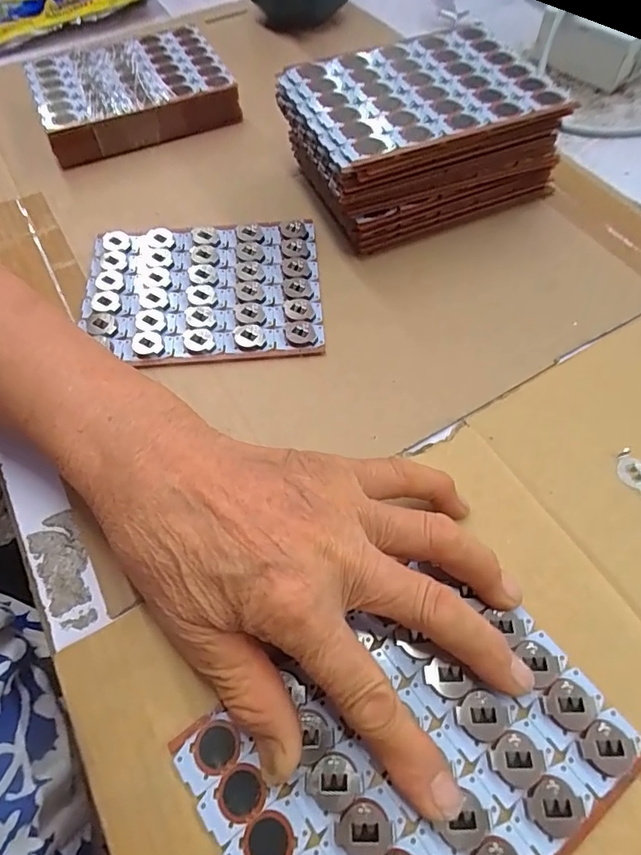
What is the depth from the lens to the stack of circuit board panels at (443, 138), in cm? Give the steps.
Edges: (306, 181), (568, 95)
Actual span across the line of sight ≈ 18.4 cm
Span in pixels = √((568 - 306)² + (181 - 95)²) = 276 px
Focal length ≈ 490 px
Distance from the camera = focal length · actual span / span in pixels = 490 · 18.4 / 276 = 32.7 cm
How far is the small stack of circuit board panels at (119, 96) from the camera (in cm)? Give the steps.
Edges: (39, 117), (226, 66)
Actual span across the line of sight ≈ 15.9 cm
Span in pixels = √((226 - 39)² + (117 - 66)²) = 194 px
Distance from the camera = focal length · actual span / span in pixels = 490 · 15.9 / 194 = 40.2 cm
